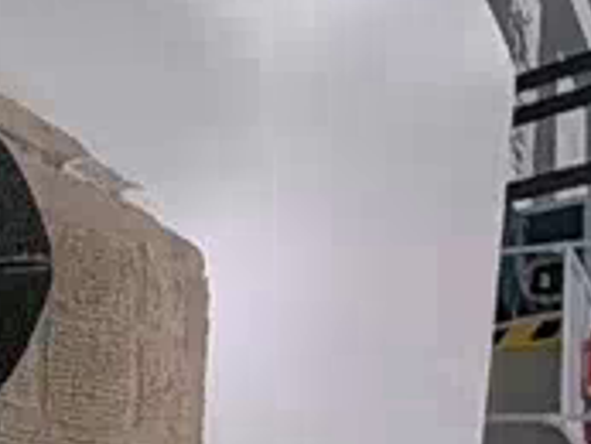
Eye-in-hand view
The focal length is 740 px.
### So how far away from us is point 360,162 in this picture?
0.427 meters

### How far away does point 32,418 sit from the point where this was shot?
0.200 meters

### Measure point 268,196 to point 278,414, straight line.
0.099 meters

### which one closer to camera, point 309,329 or point 425,203?
Point 309,329

### Find the depth of point 268,196.
0.345 meters

